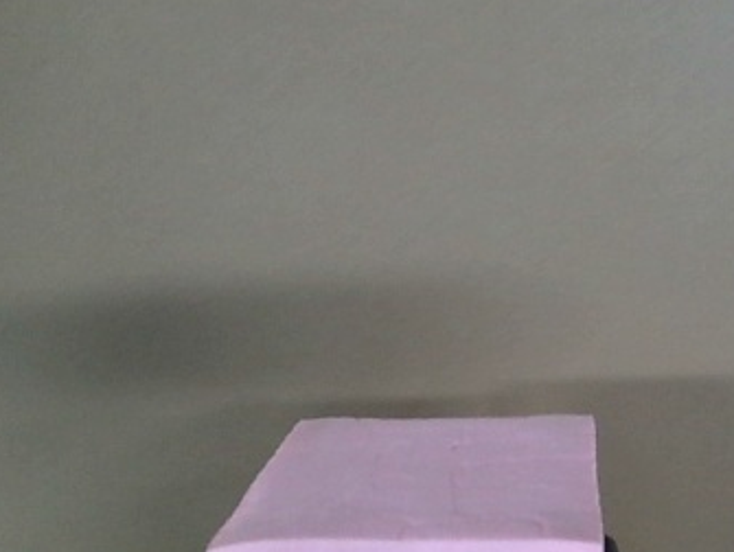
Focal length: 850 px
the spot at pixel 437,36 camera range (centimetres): 23.7
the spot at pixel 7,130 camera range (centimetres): 27.5
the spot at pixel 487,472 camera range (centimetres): 15.4
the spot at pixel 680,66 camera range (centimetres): 22.1
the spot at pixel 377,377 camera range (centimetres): 25.8
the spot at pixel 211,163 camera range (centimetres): 26.0
